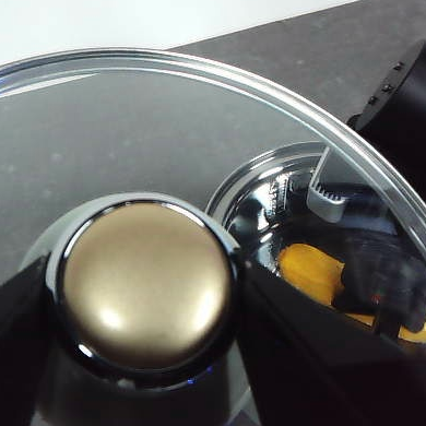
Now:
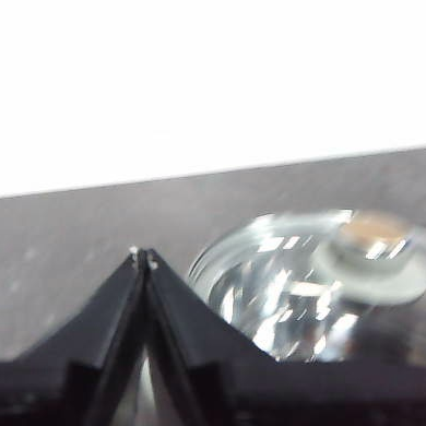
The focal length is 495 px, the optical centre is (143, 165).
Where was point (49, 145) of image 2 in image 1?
[55, 35]
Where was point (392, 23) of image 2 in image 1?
out of view
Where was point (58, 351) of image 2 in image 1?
on the gripper
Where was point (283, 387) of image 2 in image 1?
on the gripper
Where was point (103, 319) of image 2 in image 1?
on the gripper
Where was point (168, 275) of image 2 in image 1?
on the gripper
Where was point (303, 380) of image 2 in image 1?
on the gripper
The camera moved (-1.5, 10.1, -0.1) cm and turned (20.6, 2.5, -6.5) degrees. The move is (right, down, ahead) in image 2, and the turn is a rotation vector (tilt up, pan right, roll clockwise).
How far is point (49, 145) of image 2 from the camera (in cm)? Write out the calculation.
Same point in image 1: (55, 35)
Lens distortion: small
Corrected for the turn = (55, 35) rotated by (-20.6, -2.5, 6.5) degrees = (40, 205)
Parallax in y = 205 - 145 = 60 px
Pixels from centre = 205 - 165 = 40 px
Depth = (focal length · move down - pixels from centre · move ahead) / parallax = (495 · 10.1 - 40 · (-0.1)) / 60 = (4999.5 - (-4)) / 60 = 5003.5 / 60 = 83.4 cm
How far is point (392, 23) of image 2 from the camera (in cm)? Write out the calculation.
Same point in image 1: out of view, so can't triangulate
Estimated depth ≈ 85.7 cm
